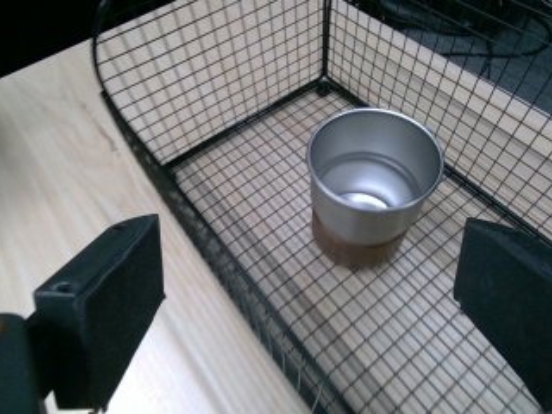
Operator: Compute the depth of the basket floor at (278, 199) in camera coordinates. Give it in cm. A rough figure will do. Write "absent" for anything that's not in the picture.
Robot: 32
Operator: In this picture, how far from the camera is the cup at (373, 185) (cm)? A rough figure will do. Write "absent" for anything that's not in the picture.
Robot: 29
